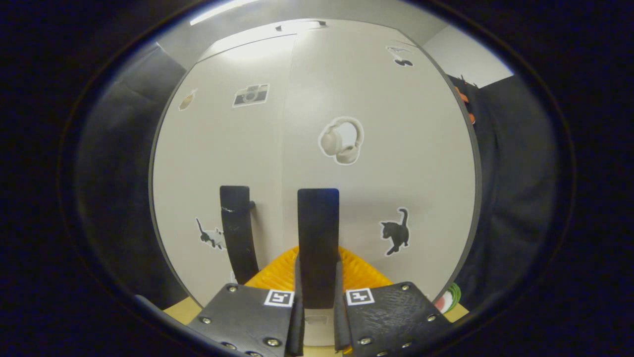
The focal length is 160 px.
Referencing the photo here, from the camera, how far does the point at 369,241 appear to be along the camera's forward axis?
14.6 cm

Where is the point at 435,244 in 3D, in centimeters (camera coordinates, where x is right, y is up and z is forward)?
(14.4, -8.6, 14.1)

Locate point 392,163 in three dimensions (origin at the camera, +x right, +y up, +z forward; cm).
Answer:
(7.5, 2.1, 14.6)

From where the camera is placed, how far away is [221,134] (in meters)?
0.158

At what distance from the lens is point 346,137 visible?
0.150 metres

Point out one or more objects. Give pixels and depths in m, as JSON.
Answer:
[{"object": "black cat sticker", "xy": [396, 232], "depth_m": 0.144}]

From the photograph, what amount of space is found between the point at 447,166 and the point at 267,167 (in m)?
0.204

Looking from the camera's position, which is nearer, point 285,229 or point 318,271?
point 318,271

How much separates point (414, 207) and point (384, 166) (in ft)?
0.196

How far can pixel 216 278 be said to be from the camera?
159mm

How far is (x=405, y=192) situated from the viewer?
0.475ft

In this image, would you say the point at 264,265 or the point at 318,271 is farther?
the point at 264,265

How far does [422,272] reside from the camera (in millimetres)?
141

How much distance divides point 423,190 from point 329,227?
0.113 metres

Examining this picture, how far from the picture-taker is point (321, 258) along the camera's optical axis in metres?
0.110

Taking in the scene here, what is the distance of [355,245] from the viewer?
14.6cm

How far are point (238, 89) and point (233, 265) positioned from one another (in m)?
0.238
